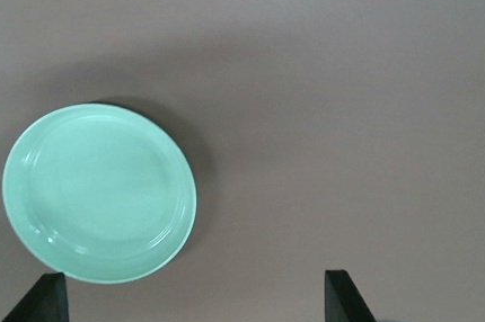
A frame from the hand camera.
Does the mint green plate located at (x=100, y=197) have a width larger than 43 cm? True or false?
false

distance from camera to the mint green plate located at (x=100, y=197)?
Approximately 18.1 in.

